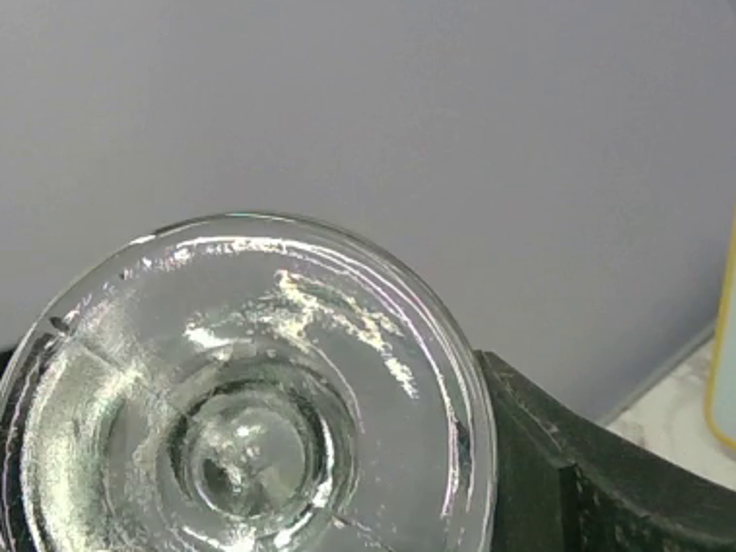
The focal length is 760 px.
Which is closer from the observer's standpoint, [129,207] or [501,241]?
[129,207]

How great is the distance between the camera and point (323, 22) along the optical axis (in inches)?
23.77

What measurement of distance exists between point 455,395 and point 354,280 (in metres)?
0.019

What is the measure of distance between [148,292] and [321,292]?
0.021 metres

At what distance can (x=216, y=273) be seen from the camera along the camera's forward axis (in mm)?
93

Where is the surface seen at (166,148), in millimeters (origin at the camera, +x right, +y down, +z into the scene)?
(-157, -99, 581)

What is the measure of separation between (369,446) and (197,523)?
0.023m

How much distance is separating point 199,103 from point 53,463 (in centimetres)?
52.6

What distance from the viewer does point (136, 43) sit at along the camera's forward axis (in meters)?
0.552

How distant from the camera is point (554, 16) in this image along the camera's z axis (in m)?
0.682

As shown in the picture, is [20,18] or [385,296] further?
[20,18]

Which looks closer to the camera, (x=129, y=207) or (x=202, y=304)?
(x=202, y=304)

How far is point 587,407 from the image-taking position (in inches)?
32.28

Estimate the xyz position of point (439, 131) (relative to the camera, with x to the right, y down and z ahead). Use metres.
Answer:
(0.062, -0.126, 0.670)

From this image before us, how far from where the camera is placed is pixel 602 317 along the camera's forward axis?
79.6 cm

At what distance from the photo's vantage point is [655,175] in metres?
0.773

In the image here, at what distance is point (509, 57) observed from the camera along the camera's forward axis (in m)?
0.677

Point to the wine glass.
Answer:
(241, 463)
